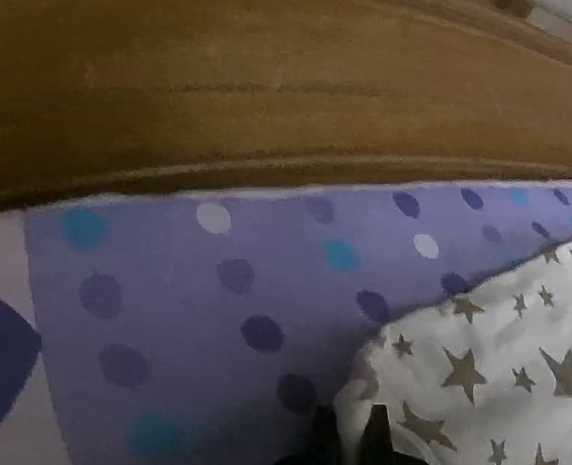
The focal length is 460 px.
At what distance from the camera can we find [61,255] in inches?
5.31

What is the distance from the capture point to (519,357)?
16.2 cm

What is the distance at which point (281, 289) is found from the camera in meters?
0.15

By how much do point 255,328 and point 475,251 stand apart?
4.42 inches

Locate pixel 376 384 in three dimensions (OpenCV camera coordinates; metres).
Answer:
(0.028, 0.048, 0.138)

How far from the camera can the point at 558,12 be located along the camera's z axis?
1.078ft

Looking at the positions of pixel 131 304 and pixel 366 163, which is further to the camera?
pixel 366 163

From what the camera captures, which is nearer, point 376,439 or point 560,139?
point 376,439

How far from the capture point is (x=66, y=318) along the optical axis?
0.405 feet

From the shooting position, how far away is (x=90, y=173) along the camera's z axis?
0.554ft

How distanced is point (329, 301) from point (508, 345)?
0.08 meters

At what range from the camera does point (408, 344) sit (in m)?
0.15

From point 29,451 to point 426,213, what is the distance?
0.18 m

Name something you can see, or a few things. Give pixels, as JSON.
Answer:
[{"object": "wooden board", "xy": [204, 83]}]

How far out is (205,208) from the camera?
0.542 feet

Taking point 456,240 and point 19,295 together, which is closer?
point 19,295

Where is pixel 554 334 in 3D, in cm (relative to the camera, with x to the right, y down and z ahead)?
(11.9, 4.3, 17.6)

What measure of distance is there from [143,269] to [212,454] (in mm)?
61
